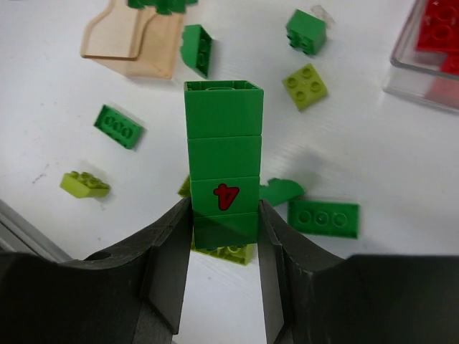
Q: Ignore everything else; how wide is the lime brick seen at 305,84? Tell me briefly.
A: Maybe 31 mm.
Q: What depth does the camera see the green brick seen at 323,217 at? Tell me briefly.
A: The green brick seen at 323,217 sits about 261 mm away.
Q: How far does the lime brick seen at 305,84 lie from the point of view of this shot? Tell me briefly.
A: That's 266 mm.
